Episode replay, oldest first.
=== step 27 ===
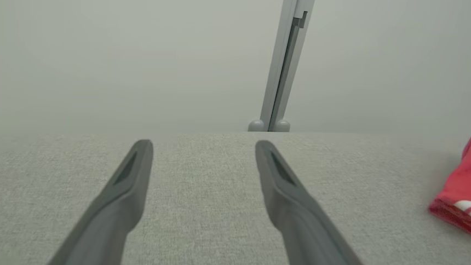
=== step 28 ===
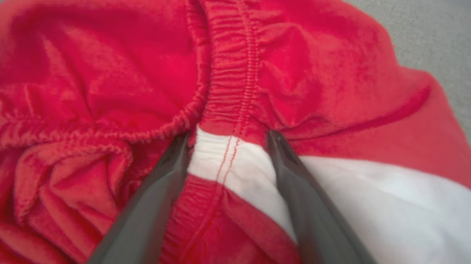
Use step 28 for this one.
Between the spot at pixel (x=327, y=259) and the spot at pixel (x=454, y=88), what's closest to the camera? spot at pixel (x=327, y=259)
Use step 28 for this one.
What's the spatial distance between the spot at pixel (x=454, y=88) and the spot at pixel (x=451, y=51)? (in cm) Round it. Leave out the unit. 3
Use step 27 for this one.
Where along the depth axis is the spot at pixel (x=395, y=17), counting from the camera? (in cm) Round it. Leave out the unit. 62
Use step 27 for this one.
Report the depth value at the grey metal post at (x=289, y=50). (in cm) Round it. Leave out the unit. 63
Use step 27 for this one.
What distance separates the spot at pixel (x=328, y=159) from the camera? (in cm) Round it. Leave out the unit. 33
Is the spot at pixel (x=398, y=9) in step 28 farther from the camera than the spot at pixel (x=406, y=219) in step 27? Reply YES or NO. NO.
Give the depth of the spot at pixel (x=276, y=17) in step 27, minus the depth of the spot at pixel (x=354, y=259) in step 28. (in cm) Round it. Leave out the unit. 52
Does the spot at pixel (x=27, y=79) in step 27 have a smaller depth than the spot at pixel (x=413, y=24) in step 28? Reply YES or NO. NO.
